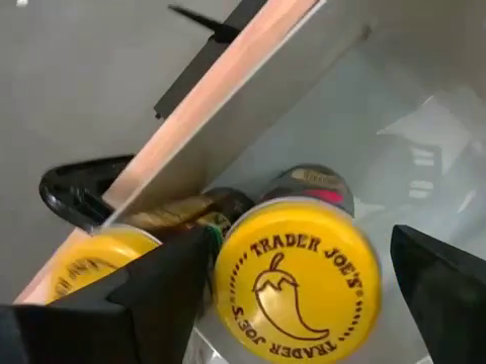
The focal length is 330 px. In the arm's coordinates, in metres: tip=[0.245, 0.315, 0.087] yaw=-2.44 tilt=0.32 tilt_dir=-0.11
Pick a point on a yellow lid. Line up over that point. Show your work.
Yellow lid: pixel (296, 278)
Going straight down, the gripper lands at: (303, 242)
Error right in the image ≈ 0.003 m
Error up in the image ≈ 0.000 m
Image right, in the arm's axes = (cos(yaw), sin(yaw)) = (cos(-2.44), sin(-2.44)) = (-0.764, -0.645)
Image up, in the arm's axes = (-sin(yaw), cos(yaw)) = (0.645, -0.764)
Move = error right × image right + error up × image up = 0.003 × (-0.764, -0.645) + 0.000 × (0.645, -0.764) = (-0.002, -0.002) m
Target = tip + move = (0.245, 0.315) + (-0.002, -0.002) = (0.243, 0.313) m
Length of the move = √((-0.002)² + (-0.002)²) = 0.003 m
Already lined up (within 0.02 m)? 0.003 < 0.02, so yes
